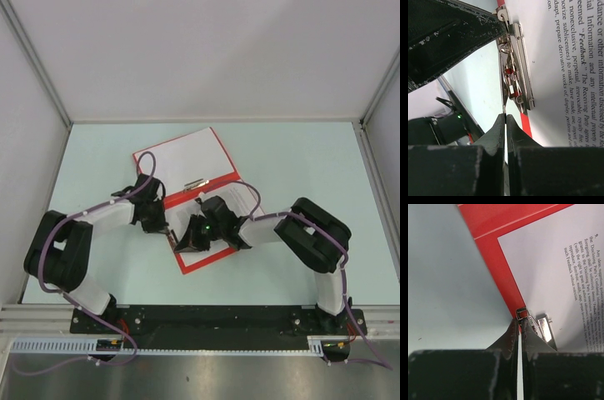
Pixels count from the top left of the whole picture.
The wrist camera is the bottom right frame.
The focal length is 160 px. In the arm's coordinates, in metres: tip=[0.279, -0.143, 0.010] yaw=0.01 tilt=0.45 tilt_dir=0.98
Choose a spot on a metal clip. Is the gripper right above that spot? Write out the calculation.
Metal clip: pixel (547, 333)
Spot straight below the gripper: (519, 320)
Gap right in the image ≈ 0.029 m
Gap up in the image ≈ -0.021 m
Image right, in the arm's axes = (cos(yaw), sin(yaw)) = (cos(0.01), sin(0.01)) = (1.000, 0.010)
Image up, in the arm's axes = (-sin(yaw), cos(yaw)) = (-0.010, 1.000)
Move = gap right × image right + gap up × image up = 0.029 × (1.000, 0.010) + (-0.021) × (-0.010, 1.000) = (0.029, -0.021) m
New position = tip + move = (0.279, -0.143) + (0.029, -0.021) = (0.308, -0.164) m
Length of the move = √(0.029² + (-0.021)²) = 0.036 m
Lined up (within 0.02 m)? 0.036 ≥ 0.02, so no
